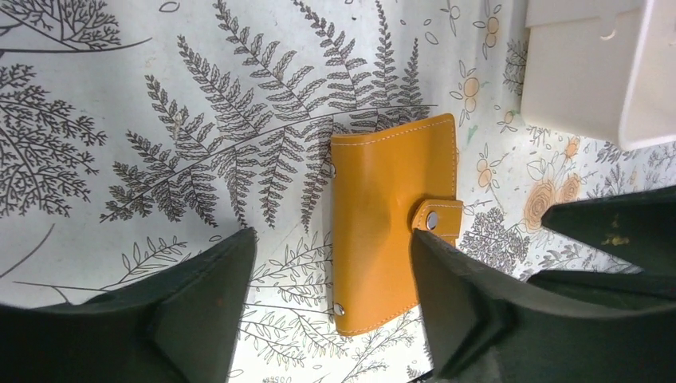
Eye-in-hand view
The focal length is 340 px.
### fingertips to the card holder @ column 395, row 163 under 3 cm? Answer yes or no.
No

